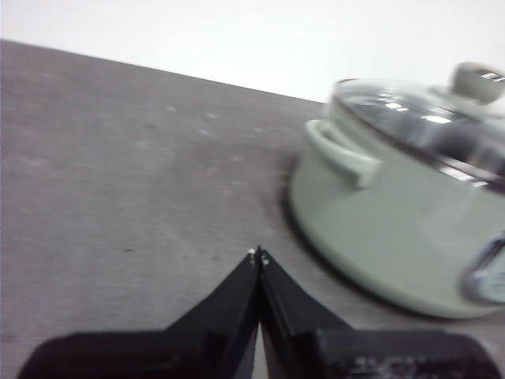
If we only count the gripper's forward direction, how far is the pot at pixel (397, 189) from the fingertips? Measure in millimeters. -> 132 millimeters
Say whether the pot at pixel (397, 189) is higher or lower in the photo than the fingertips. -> Higher
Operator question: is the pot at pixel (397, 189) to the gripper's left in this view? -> No
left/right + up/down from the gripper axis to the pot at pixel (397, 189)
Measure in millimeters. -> Right by 102 millimeters / down by 21 millimeters
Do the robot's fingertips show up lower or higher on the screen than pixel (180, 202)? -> Lower
